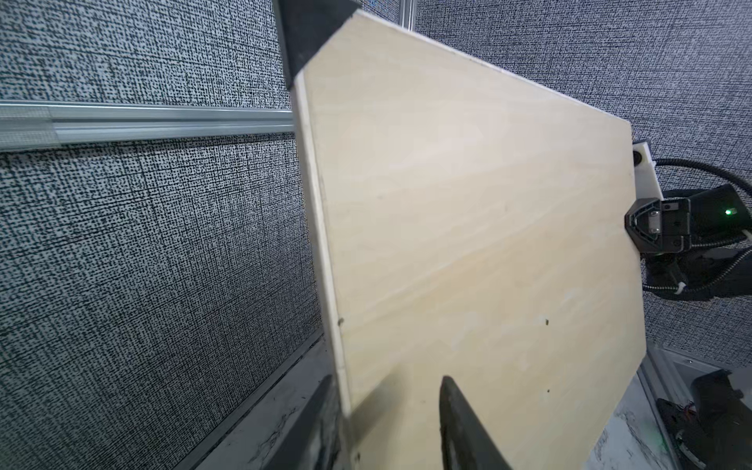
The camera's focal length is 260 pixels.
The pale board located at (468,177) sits 9.6 cm from the gripper's fingertips.
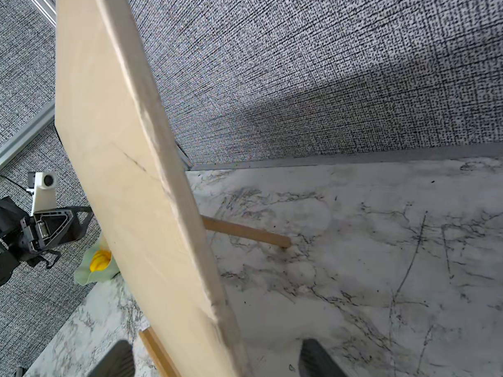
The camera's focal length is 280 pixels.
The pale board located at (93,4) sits 10.9 cm from the gripper's fingertips.
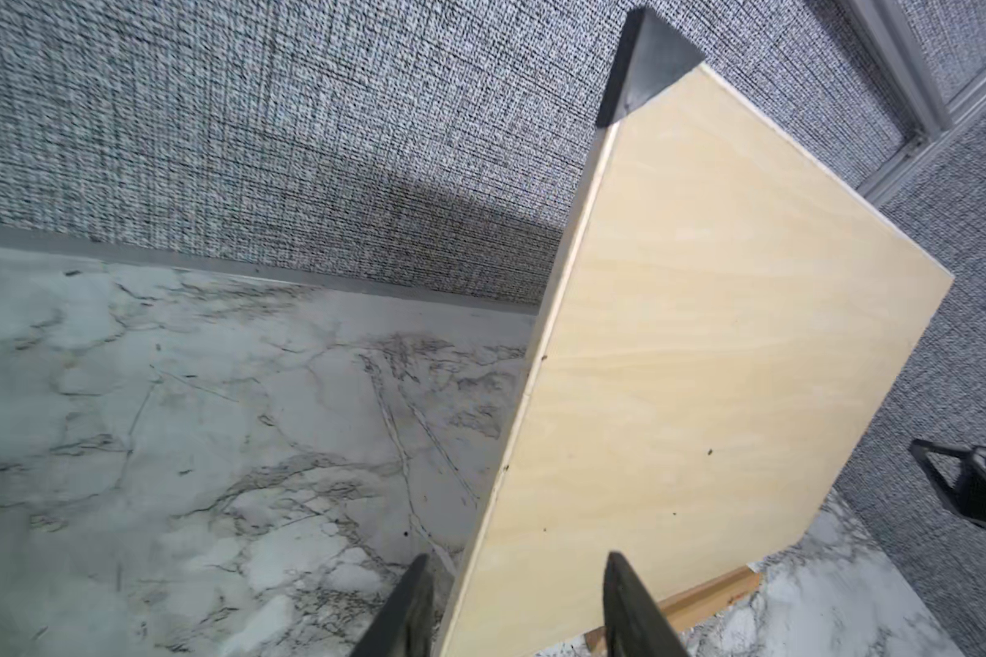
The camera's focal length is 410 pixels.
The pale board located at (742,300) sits 18.1 cm from the gripper's fingertips.
